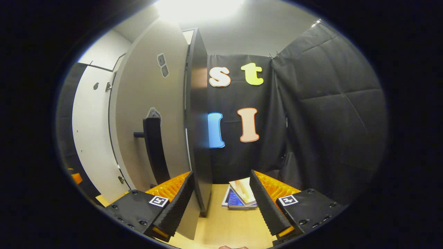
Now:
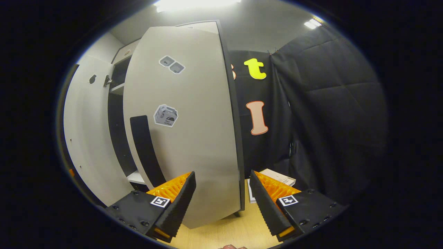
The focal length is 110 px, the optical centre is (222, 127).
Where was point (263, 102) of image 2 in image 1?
[256, 109]
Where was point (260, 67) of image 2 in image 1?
[258, 73]
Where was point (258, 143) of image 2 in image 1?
[247, 151]
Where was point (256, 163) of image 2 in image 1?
[243, 171]
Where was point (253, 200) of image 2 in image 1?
[225, 205]
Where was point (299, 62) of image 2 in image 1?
[297, 65]
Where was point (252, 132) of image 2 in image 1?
[242, 139]
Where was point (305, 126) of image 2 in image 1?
[299, 136]
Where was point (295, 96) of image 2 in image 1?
[291, 104]
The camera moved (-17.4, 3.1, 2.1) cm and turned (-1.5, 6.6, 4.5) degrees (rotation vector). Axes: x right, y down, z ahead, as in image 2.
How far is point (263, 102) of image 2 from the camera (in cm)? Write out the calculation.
Match in image 1: (256, 109)
Lens distortion: too large to triangulate
Depth by eye ≈ 83.9 cm
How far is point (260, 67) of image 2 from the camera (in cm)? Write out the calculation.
Match in image 1: (258, 73)
Lens distortion: too large to triangulate
Depth by eye ≈ 86.5 cm
